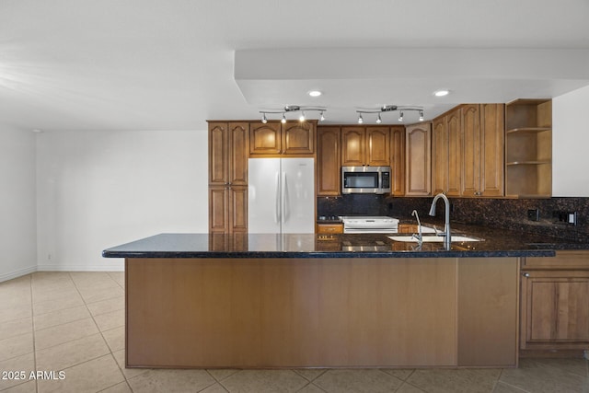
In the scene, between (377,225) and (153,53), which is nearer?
(153,53)

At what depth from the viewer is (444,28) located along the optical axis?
69.9 inches

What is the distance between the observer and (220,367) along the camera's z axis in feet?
6.75

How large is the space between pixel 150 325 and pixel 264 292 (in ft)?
2.82

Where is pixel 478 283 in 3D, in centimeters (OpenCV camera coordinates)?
(133, 63, 205)

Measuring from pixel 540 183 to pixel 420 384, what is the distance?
6.99ft

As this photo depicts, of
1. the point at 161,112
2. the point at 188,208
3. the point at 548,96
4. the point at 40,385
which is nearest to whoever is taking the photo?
the point at 40,385

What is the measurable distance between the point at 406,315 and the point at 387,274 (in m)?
0.32

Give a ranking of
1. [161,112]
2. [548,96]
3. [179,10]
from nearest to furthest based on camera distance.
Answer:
1. [179,10]
2. [548,96]
3. [161,112]

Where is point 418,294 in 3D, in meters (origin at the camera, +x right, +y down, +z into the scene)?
(0.90, 0.71, 2.04)

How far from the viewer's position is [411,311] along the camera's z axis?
2041 mm

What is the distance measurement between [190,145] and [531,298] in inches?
183

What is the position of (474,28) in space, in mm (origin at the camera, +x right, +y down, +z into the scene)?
(1139, -1060, 1786)

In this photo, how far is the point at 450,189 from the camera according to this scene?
3449 millimetres

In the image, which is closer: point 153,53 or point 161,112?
point 153,53

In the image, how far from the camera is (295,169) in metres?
3.82

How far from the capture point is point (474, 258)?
2016 mm

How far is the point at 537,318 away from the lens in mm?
2186

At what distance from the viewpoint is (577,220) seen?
7.75 feet

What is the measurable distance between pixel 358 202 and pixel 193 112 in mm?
2816

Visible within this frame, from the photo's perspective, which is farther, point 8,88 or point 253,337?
point 8,88

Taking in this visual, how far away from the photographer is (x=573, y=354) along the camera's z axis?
2.21 m

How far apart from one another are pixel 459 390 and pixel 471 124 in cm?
254
